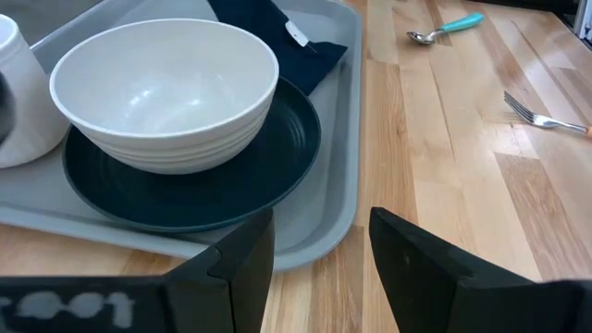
> On the screen, which way vertically is the white cup at x=38, y=133 from the tray at x=42, y=206? Up or down?
Up
> in the photo, which way should the gripper shift sideways to get out of the way of the tray at x=42, y=206?
Right
> What's the sideways direction that gets the gripper in line with the white cup at x=38, y=133?
Left
